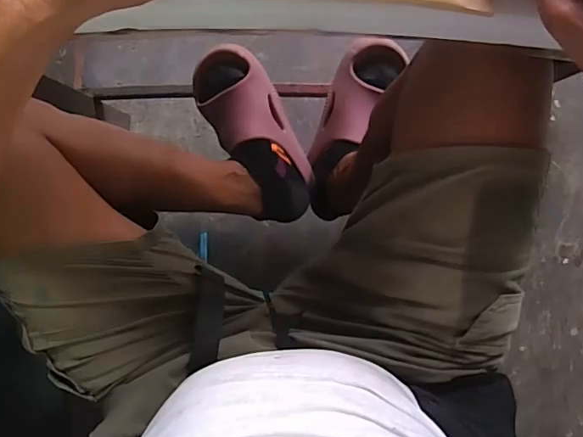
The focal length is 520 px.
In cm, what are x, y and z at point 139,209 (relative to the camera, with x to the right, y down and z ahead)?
(-16.5, -1.0, 55.2)

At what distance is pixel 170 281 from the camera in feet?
1.70

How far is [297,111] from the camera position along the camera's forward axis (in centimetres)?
103.3

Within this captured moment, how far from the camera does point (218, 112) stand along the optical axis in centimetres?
75.4

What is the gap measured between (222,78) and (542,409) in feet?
3.54

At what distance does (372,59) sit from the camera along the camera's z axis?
70.6 cm

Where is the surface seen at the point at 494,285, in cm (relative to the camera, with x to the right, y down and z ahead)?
(17.8, 5.7, 42.6)

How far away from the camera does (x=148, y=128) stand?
102.6 centimetres

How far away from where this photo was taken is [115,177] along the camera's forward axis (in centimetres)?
53.4

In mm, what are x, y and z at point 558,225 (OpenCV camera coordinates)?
(613, 20, 1074)

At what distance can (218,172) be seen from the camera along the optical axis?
2.172 ft

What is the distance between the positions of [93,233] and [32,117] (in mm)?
145

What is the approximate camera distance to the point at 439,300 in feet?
1.43

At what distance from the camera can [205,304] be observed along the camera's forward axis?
47.7 cm
